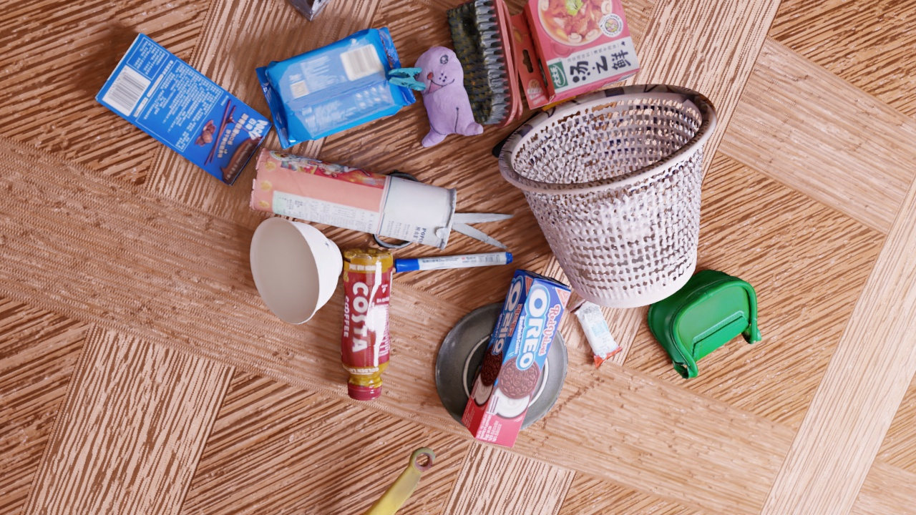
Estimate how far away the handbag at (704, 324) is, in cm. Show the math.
Edge pixels: (659, 342), (754, 289)
Actual size ~ 14.4 cm
Apparent size = sqrt((754 - 659)**2 + (342 - 289)**2) = 109 px
Focal length ~ 660 px
Distance = focal length * actual size / apparent size = 660 * 14.4 / 109 = 87.2 cm
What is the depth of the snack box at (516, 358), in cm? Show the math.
Edge pixels: (544, 276), (486, 441)
Actual size ~ 21.1 cm
Apparent size = sqrt((544 - 486)**2 + (441 - 276)**2) = 175 px
Distance = focal length * actual size / apparent size = 660 * 21.1 / 175 = 79.6 cm
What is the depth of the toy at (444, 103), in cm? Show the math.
Edge pixels: (435, 46), (457, 134)
Actual size ~ 10.4 cm
Apparent size = sqrt((457 - 435)**2 + (134 - 46)**2) = 91 px
Distance = focal length * actual size / apparent size = 660 * 10.4 / 91 = 75.4 cm
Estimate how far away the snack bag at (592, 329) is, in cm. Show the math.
Edge pixels: (580, 300), (609, 358)
Actual size ~ 8.4 cm
Apparent size = sqrt((609 - 580)**2 + (358 - 300)**2) = 65 px
Distance = focal length * actual size / apparent size = 660 * 8.4 / 65 = 85.3 cm
